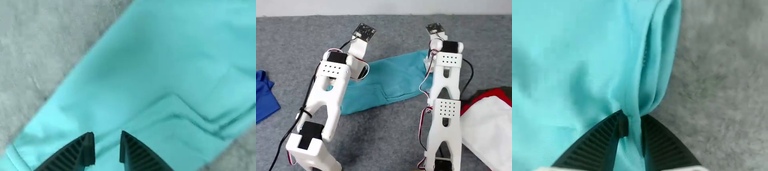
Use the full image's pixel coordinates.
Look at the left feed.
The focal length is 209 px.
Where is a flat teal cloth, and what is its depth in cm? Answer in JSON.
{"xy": [158, 62], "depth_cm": 19.2}
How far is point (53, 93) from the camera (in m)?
0.20
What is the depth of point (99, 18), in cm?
19.6
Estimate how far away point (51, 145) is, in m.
0.20
